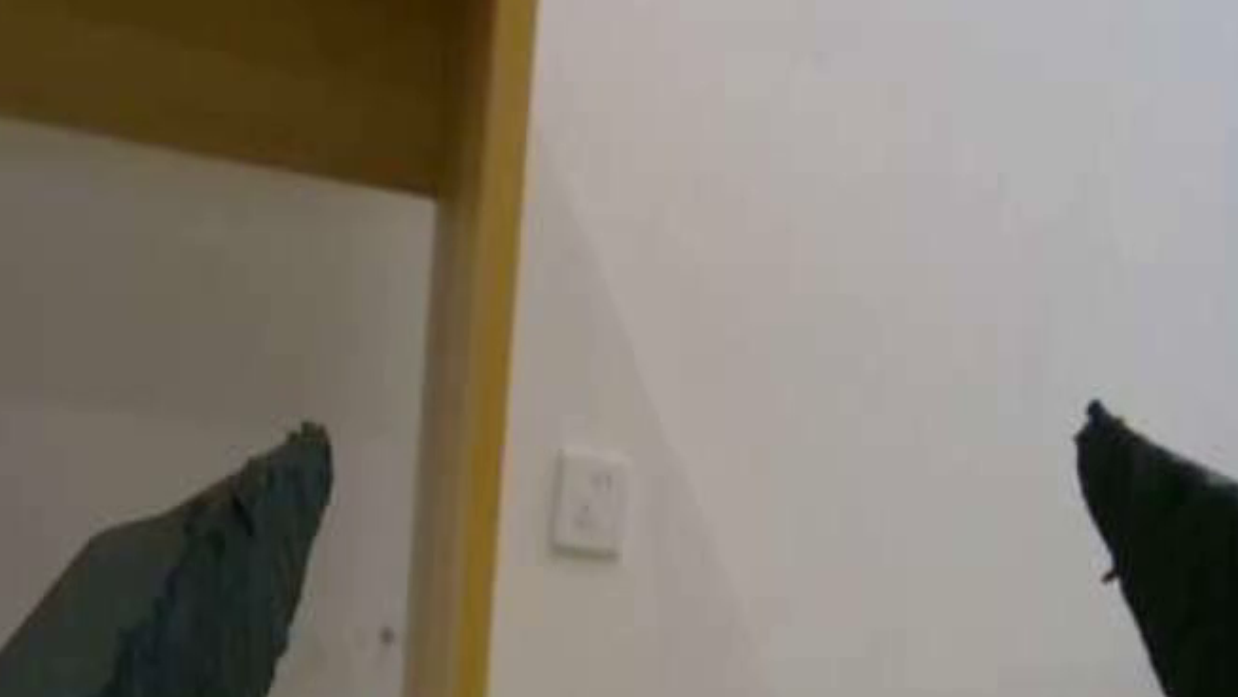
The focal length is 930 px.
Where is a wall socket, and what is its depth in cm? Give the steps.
Pixel: (591, 502)
Edge pixels: (551, 499), (626, 506)
Apparent size = sqrt((626 - 551)**2 + (506 - 499)**2) = 75 px
Actual size ~ 9.1 cm
Distance = focal length * actual size / apparent size = 930 * 9.1 / 75 = 112.8 cm
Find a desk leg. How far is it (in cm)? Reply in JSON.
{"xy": [455, 536], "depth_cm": 62.0}
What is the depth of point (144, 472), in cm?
97.1
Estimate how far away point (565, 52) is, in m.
1.06
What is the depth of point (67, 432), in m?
0.95
